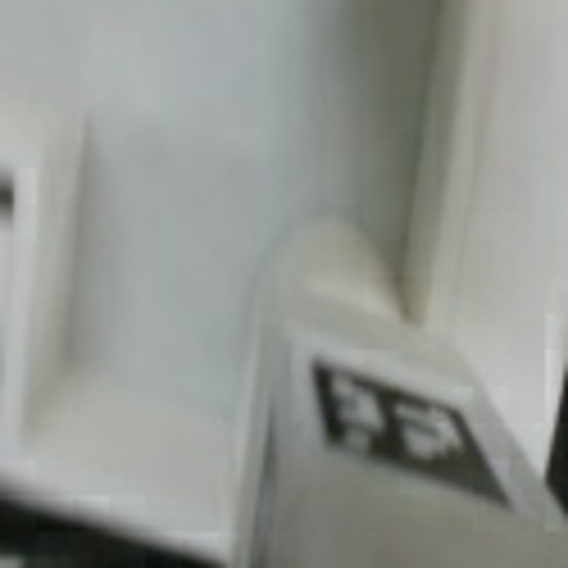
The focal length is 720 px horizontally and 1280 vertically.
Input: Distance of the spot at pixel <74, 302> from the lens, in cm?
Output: about 14.6 cm
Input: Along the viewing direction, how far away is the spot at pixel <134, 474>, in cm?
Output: about 13.4 cm
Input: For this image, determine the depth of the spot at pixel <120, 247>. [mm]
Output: about 144 mm
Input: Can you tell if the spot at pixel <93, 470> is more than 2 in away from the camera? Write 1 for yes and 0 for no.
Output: 1
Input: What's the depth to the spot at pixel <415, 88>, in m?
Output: about 0.137 m
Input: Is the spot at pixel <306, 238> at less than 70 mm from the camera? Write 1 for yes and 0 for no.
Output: 0
